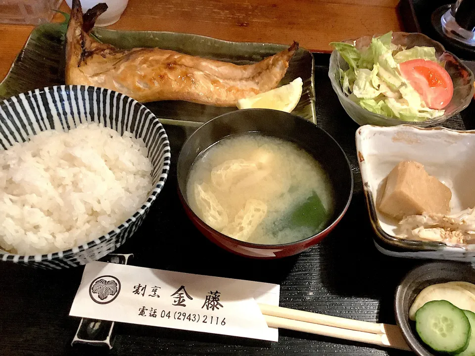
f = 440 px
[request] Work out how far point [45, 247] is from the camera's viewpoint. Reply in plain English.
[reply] The picture puts point [45, 247] at a depth of 254 millimetres.
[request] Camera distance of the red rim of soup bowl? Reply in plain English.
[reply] The red rim of soup bowl appears at a camera distance of 247 millimetres.
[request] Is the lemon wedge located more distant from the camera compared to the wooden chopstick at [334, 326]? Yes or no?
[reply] yes
